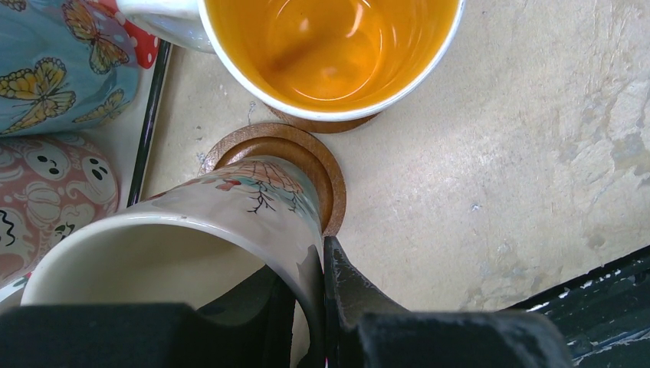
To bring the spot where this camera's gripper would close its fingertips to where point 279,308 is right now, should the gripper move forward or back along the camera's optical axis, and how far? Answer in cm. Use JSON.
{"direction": "back", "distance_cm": 6.1}

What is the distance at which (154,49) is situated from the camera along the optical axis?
0.217 metres

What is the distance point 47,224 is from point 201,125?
0.108 m

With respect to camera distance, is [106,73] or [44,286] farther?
[106,73]

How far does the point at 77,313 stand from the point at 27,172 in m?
0.191

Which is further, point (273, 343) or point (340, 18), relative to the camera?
point (340, 18)

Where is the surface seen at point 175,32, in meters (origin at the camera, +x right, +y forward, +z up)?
(-0.064, 0.135, 0.064)

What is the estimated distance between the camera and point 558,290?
0.275 m

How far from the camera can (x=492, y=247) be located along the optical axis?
0.870ft

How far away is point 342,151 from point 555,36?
0.169 meters

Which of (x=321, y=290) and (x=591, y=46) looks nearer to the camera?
(x=321, y=290)

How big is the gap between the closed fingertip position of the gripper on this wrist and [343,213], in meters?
0.100

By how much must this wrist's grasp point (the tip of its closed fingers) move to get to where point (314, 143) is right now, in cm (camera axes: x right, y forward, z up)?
(-0.3, 8.4, 5.5)

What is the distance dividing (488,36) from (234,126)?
190mm

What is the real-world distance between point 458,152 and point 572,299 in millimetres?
164

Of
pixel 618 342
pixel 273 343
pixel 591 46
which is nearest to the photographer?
pixel 273 343

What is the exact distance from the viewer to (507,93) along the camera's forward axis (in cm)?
23.7

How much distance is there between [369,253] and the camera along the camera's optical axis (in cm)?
26.4

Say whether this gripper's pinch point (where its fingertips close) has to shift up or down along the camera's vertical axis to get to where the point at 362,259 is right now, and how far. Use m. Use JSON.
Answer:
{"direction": "down", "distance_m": 0.033}

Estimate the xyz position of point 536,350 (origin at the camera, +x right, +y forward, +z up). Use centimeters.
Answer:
(1.9, 3.1, -1.5)

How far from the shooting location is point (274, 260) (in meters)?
0.092

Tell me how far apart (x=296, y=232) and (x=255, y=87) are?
5.3 cm

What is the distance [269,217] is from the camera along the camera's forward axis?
0.375ft

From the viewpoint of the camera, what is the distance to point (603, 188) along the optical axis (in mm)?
255

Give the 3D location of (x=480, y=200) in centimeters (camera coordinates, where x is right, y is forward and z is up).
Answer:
(11.8, 25.6, -1.0)

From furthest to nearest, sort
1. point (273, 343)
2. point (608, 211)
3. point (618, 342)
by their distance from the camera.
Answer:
point (618, 342) → point (608, 211) → point (273, 343)

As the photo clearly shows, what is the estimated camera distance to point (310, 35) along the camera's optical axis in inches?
8.28
